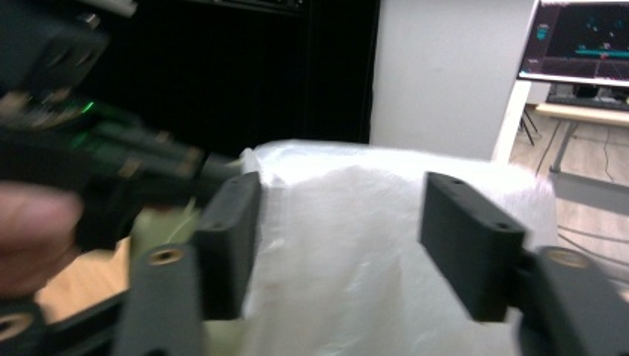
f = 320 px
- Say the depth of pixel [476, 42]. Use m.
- That's 1.555 m.
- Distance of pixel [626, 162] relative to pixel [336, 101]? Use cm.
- It's about 255.6 cm.
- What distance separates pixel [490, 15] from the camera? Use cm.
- That's 149.2 cm.
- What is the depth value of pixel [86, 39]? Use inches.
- The camera is 5.0 in from pixel [86, 39].
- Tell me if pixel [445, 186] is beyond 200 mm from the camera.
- nope
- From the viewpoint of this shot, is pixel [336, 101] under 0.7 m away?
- nope
